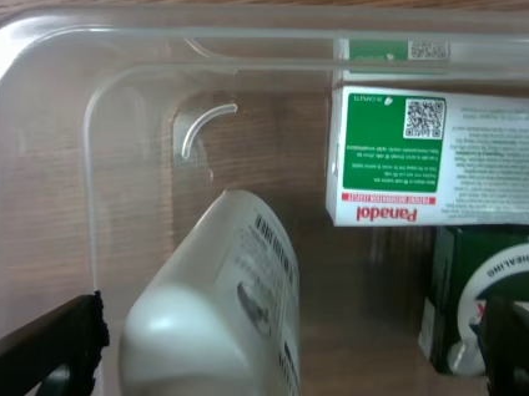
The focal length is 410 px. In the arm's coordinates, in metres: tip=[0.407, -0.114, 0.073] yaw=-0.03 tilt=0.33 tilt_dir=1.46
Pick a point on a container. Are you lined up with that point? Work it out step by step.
Container: pixel (139, 108)
Where the gripper would land: (287, 224)
Gap right in the picture: about -0.063 m
Gap up in the picture: about 0.049 m
Picture right, in the arm's axes = (cos(yaw), sin(yaw)) = (cos(-0.03), sin(-0.03)) = (1.000, -0.030)
Picture up, in the arm's axes = (-sin(yaw), cos(yaw)) = (0.030, 1.000)
Move = gap right * picture right + gap up * picture up = -0.063 * (1.000, -0.030) + 0.049 * (0.030, 1.000) = (-0.062, 0.051) m
Target = tip + move = (0.407, -0.114) + (-0.062, 0.051) = (0.345, -0.063) m
Distance to move = sqrt((-0.062)^2 + 0.051^2) = 0.080 m
Lined up (within 0.02 m)? 0.080 >= 0.02, so no
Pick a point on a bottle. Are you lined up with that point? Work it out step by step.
Bottle: pixel (211, 326)
Where the gripper would land: (287, 224)
Gap right in the picture: about -0.016 m
Gap up in the picture: about 0.005 m, after correcting for the viewing angle (in raw pixels, the point is below the landing spot)
Picture right, in the arm's axes = (cos(yaw), sin(yaw)) = (cos(-0.03), sin(-0.03)) = (1.000, -0.030)
Picture up, in the arm's axes = (-sin(yaw), cos(yaw)) = (0.030, 1.000)
Move = gap right * picture right + gap up * picture up = -0.016 * (1.000, -0.030) + 0.005 * (0.030, 1.000) = (-0.016, 0.005) m
Target = tip + move = (0.407, -0.114) + (-0.016, 0.005) = (0.391, -0.109) m
Distance to move = sqrt((-0.016)^2 + 0.005^2) = 0.017 m
Lined up (within 0.02 m)? 0.017 < 0.02, so yes
